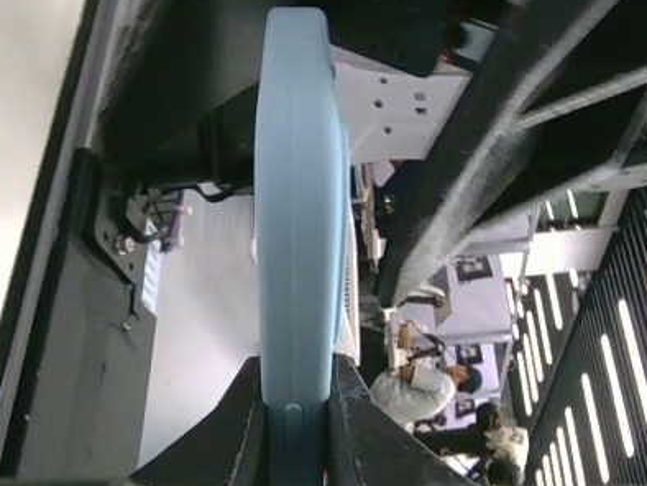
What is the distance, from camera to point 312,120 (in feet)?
0.317

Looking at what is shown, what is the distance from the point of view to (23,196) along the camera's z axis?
0.346 meters

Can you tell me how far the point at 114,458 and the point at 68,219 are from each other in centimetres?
15.5

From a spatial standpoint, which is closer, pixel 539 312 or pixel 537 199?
pixel 537 199

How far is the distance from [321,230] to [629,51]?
0.088 m

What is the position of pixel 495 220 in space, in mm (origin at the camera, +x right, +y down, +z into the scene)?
(36, -4, 136)

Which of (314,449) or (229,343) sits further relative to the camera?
(229,343)

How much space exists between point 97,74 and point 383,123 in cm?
19.9

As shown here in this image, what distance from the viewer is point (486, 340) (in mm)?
4393

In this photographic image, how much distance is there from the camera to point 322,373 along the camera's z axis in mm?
110

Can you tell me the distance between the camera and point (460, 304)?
4460 millimetres

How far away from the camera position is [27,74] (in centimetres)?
36.2

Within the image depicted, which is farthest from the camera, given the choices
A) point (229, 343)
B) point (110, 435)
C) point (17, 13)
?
point (229, 343)

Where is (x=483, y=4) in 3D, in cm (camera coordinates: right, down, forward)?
(4.2, -6.2, 17.4)

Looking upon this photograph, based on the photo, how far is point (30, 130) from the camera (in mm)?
359

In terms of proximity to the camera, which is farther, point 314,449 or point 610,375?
point 610,375

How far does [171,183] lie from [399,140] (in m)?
0.163

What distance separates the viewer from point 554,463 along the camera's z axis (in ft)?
15.921

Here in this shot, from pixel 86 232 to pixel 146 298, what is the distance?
0.099m

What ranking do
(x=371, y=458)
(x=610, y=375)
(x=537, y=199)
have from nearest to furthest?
(x=371, y=458), (x=537, y=199), (x=610, y=375)

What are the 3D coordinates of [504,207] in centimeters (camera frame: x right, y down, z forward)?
(3.8, -0.7, 13.8)

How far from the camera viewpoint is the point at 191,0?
13.3cm

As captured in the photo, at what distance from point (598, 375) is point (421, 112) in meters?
4.888
